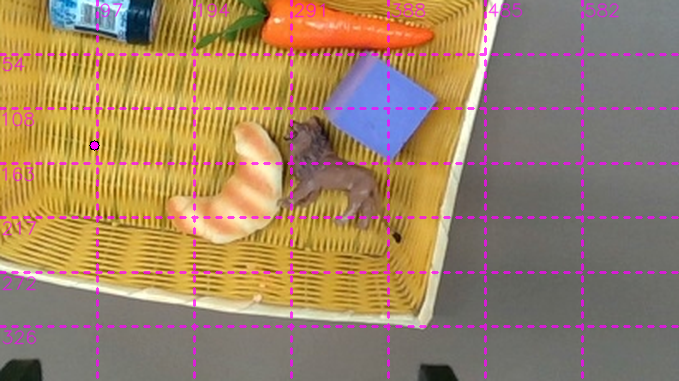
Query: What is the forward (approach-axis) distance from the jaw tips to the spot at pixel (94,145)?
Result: 404 mm
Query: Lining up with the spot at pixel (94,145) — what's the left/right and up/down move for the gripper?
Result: Left by 148 mm; up by 13 mm
